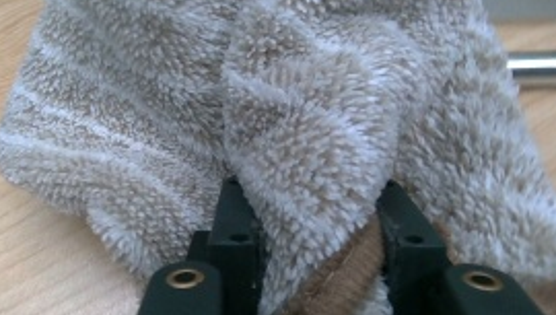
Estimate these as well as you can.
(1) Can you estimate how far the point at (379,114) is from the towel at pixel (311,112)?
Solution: 13 millimeters
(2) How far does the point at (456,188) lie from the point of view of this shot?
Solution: 92 millimeters
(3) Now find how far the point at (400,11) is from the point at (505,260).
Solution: 53 millimeters
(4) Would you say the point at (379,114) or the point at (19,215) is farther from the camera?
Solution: the point at (19,215)
